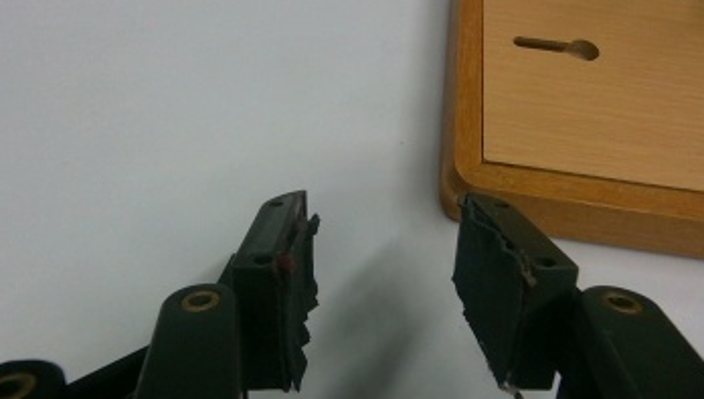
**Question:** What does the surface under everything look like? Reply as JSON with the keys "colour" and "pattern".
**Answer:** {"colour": "white", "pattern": "plain"}

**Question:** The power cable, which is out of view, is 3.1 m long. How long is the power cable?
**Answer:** The power cable is 3.1 m long.

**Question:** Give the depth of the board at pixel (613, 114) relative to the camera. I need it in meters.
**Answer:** ~0.13 m

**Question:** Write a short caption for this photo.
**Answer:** Open gripper near a wooden object

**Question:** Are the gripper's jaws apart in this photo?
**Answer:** Yes, they're apart.

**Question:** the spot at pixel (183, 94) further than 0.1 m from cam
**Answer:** Yes

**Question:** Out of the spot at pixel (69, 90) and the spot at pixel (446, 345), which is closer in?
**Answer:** The spot at pixel (446, 345)

